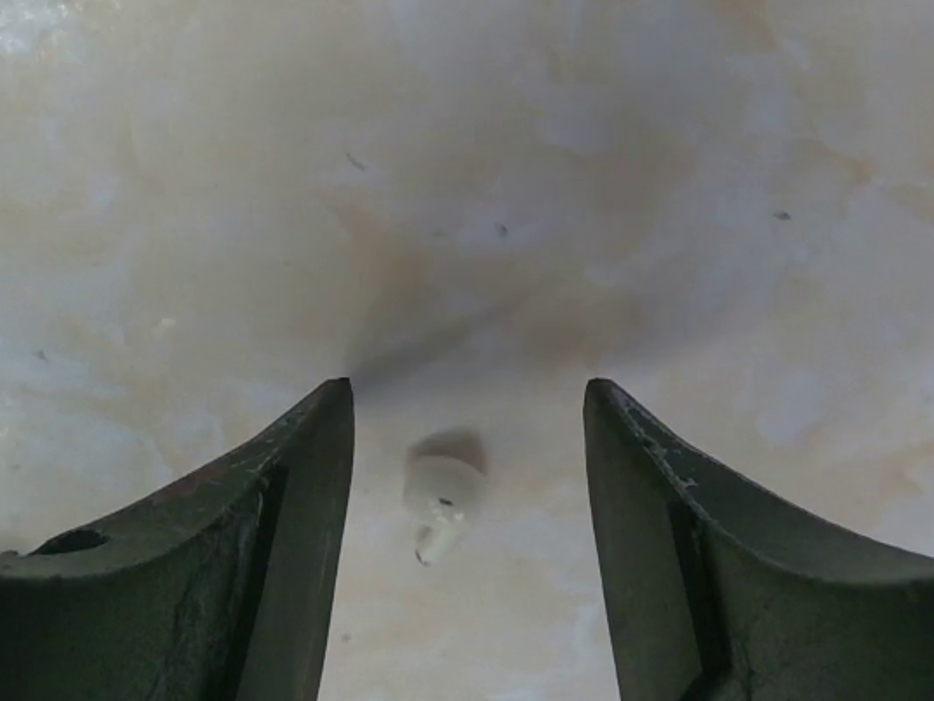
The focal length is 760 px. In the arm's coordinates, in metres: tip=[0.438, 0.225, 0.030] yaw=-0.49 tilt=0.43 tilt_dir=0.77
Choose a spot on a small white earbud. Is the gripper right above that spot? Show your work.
Small white earbud: pixel (444, 493)
Spot straight below the gripper: (464, 372)
Offset right in the picture ~ -0.005 m
Offset up in the picture ~ -0.031 m
Picture right, in the arm's axes = (cos(yaw), sin(yaw)) = (cos(-0.49), sin(-0.49)) = (0.882, -0.471)
Picture up, in the arm's axes = (-sin(yaw), cos(yaw)) = (0.471, 0.882)
Move = offset right * picture right + offset up * picture up = -0.005 * (0.882, -0.471) + (-0.031) * (0.471, 0.882) = (-0.019, -0.025) m
New position = tip + move = (0.438, 0.225) + (-0.019, -0.025) = (0.419, 0.200) m
Distance to move = sqrt((-0.019)**2 + (-0.025)**2) = 0.031 m
Lined up (within 0.02 m)? 0.031 >= 0.02, so no
